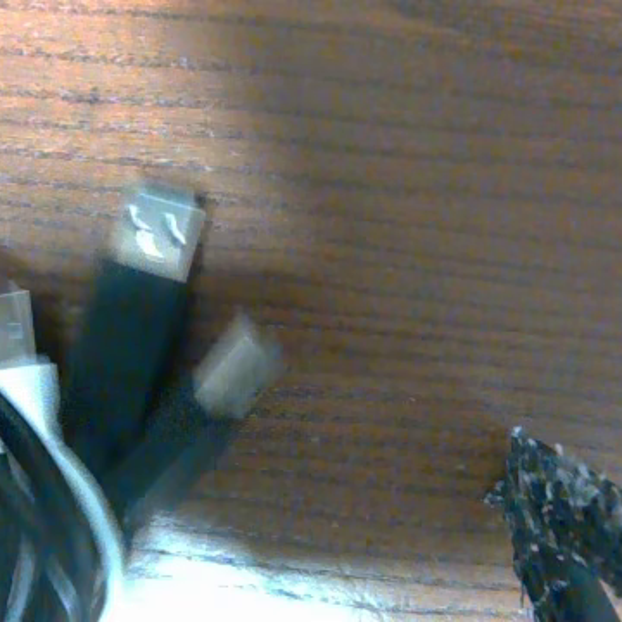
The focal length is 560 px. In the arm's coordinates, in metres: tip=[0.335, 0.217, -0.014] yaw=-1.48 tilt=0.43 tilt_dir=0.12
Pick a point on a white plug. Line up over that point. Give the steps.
White plug: at (12, 337)
Where the gripper would land: (249, 510)
Gap right in the picture: about -0.040 m
Gap up in the picture: about 0.030 m
Picture right, in the arm's axes = (cos(yaw), sin(yaw)) = (cos(-1.48), sin(-1.48)) = (0.091, -0.996)
Picture up, in the arm's axes = (-sin(yaw), cos(yaw)) = (0.996, 0.091)
Move = gap right * picture right + gap up * picture up = -0.040 * (0.091, -0.996) + 0.030 * (0.996, 0.091) = (0.026, 0.043) m
New position = tip + move = (0.335, 0.217) + (0.026, 0.043) = (0.361, 0.260) m
Distance to move = sqrt(0.026^2 + 0.043^2) = 0.050 m
Lined up already (within 0.02 m)? 0.050 >= 0.02, so no
